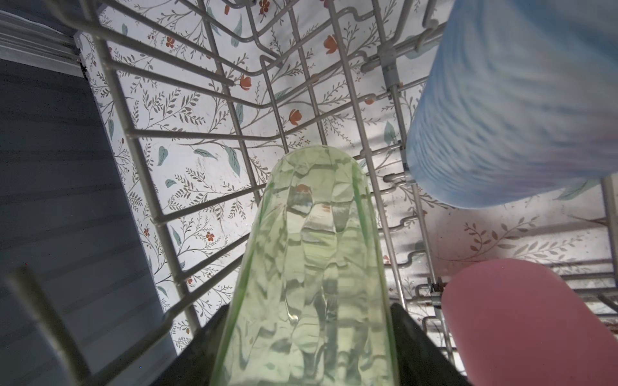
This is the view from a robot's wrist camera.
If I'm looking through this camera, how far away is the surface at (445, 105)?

About 75 mm.

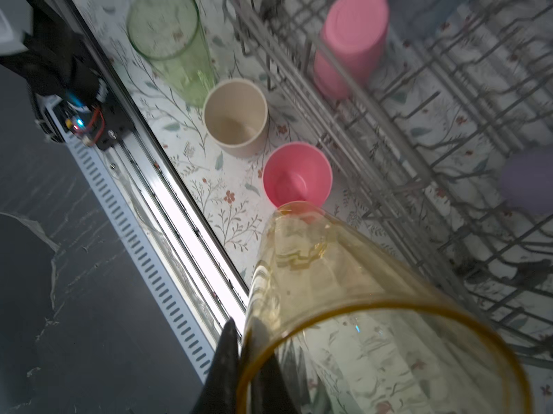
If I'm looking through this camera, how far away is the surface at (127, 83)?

About 378 mm.

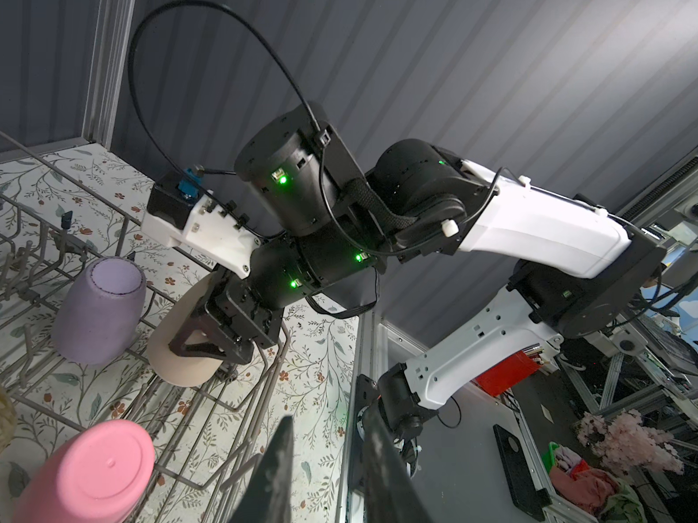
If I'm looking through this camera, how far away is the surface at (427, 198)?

About 218 mm.

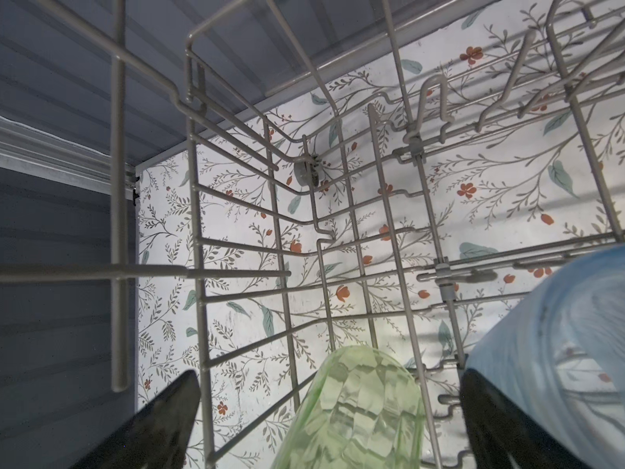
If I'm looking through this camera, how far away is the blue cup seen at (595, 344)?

About 62 mm.

